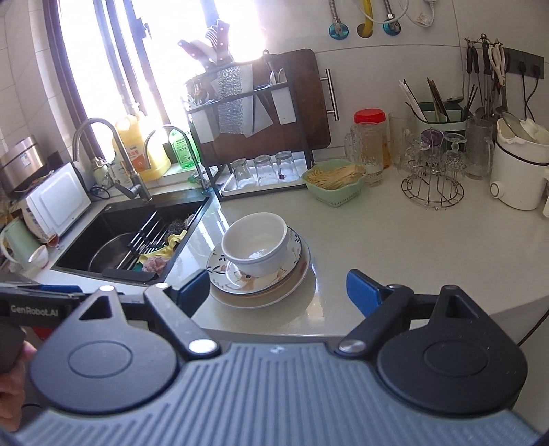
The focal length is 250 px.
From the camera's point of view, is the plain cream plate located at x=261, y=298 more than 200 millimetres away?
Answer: yes
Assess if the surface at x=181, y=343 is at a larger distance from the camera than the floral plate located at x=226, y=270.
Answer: no
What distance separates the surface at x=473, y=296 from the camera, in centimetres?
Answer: 30.9 centimetres
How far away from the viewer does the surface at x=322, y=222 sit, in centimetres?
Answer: 57.1 centimetres
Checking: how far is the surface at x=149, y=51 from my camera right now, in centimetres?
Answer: 77.8 centimetres
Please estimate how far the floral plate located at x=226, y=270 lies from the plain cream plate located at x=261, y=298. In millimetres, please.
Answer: 111 millimetres
